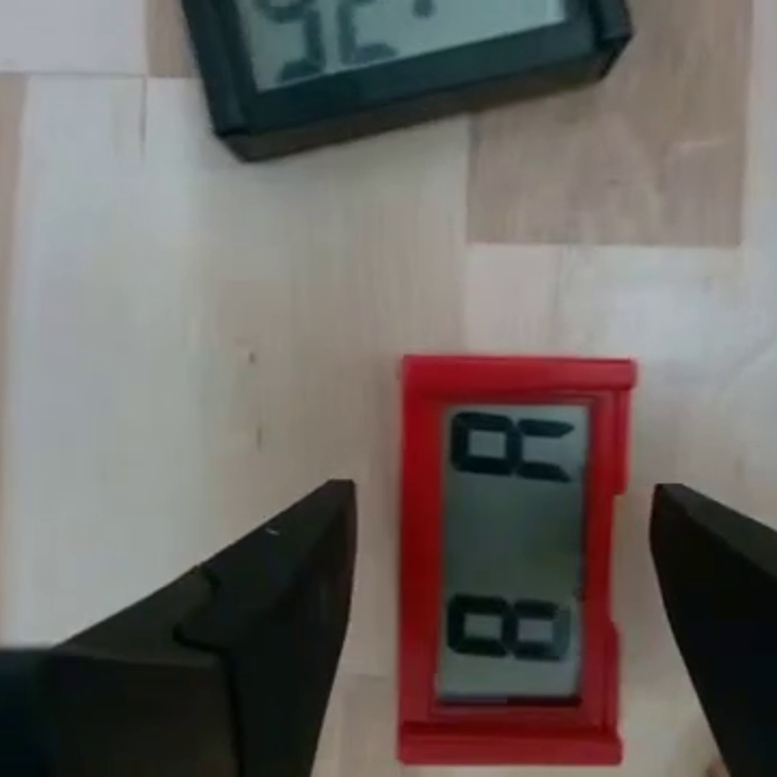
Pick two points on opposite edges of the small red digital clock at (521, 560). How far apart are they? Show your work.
Real size ≈ 3.1 cm
Edges: (399, 559), (611, 562)
Apparent size = √((611 − 399)² + (562 − 559)²) = 212 px
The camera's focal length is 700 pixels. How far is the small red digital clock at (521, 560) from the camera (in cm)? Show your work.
Distance = focal length × real size ÷ apparent size = 700 × 3.1 ÷ 212 = 10.2 cm
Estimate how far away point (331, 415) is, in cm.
11.7
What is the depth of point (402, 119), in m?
0.109
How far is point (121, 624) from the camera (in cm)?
6.3
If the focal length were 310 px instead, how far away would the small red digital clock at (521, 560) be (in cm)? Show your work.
Distance = focal length × real size ÷ apparent size = 310 × 3.1 ÷ 212 = 4.5 cm
